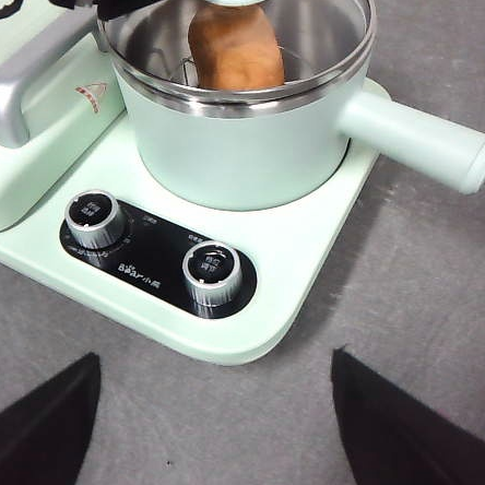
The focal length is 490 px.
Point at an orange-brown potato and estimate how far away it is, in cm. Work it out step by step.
Location: (235, 49)
Edges: (191, 47), (278, 47)
Apparent span = 278 - 191 = 87 px
Real span: about 5.5 cm
Depth = focal length * real span / apparent span = 490 * 5.5 / 87 = 31.0 cm
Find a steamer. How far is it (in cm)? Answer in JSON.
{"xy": [237, 153], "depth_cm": 27.8}
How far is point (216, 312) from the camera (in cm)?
28.1
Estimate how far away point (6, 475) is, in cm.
7.8
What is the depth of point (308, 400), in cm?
30.7
